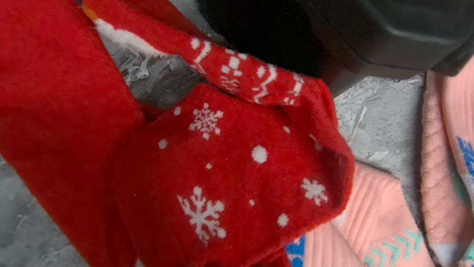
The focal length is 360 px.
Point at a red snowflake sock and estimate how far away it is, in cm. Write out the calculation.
Position in the image: (188, 192)
Endpoints: (48, 212), (264, 63)
Size in the image = √((264 - 48)² + (212 - 63)²) = 262 px
Physical size ≈ 11.4 cm
Distance = focal length × physical size / size in the image = 360 × 11.4 / 262 = 15.7 cm
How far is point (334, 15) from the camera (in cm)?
11.1
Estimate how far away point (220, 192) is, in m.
0.15
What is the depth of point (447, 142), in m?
0.22
